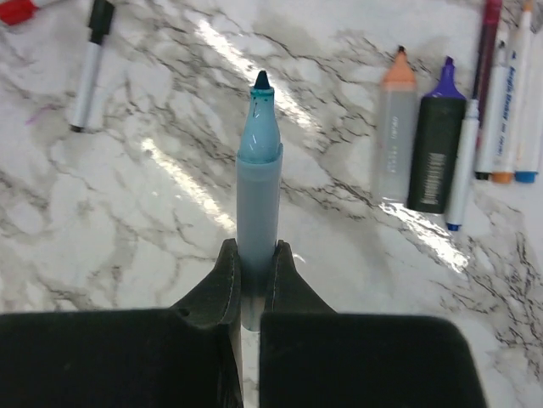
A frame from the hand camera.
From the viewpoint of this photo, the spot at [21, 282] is 29.7 centimetres away.
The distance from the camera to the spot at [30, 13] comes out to 27.4 centimetres.
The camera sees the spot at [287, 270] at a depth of 10.7 centimetres.
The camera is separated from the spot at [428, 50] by 22.1 centimetres.
